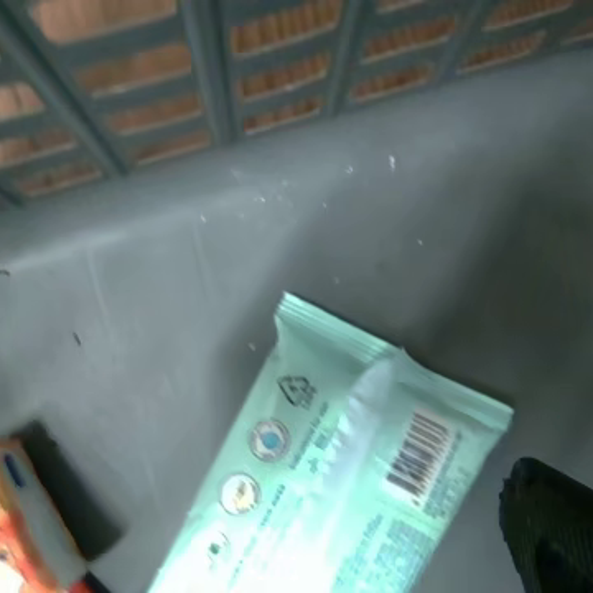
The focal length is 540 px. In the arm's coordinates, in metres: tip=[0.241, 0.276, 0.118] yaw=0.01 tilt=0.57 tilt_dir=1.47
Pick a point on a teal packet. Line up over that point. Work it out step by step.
Teal packet: pixel (363, 437)
Going straight down, the gripper lands at: (228, 418)
Gap right in the image ≈ 0.048 m
Gap up in the image ≈ -0.005 m
Image right, in the arm's axes = (cos(yaw), sin(yaw)) = (cos(0.01), sin(0.01)) = (1.000, 0.010)
Image up, in the arm's axes = (-sin(yaw), cos(yaw)) = (-0.010, 1.000)
Move = gap right × image right + gap up × image up = 0.048 × (1.000, 0.010) + (-0.005) × (-0.010, 1.000) = (0.048, -0.005) m
Goal = tip + move = (0.241, 0.276) + (0.048, -0.005) = (0.289, 0.271) m
Length of the move = √(0.048² + (-0.005)²) = 0.048 m
Lined up before the move (within 0.02 m)? 0.048 ≥ 0.02, so no
